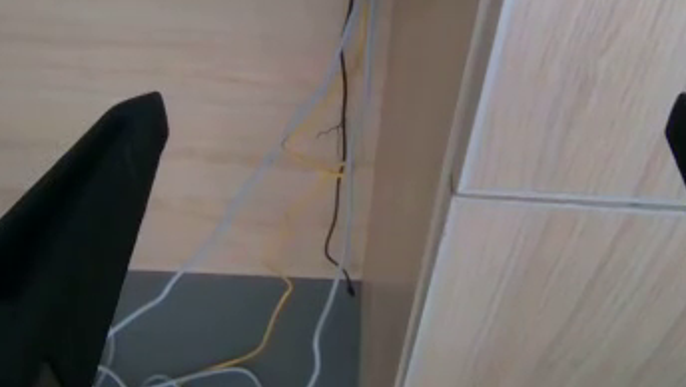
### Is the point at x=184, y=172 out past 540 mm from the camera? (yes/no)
Yes

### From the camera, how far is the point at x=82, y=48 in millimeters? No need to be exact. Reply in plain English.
I'd estimate 860 mm.

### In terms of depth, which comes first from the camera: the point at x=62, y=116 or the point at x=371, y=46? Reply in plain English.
Going with the point at x=371, y=46.

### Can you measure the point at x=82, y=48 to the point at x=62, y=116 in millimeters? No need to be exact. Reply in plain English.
Roughly 136 mm in a straight line.

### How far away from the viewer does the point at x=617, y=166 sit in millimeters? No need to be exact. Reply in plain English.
It's about 306 mm away.

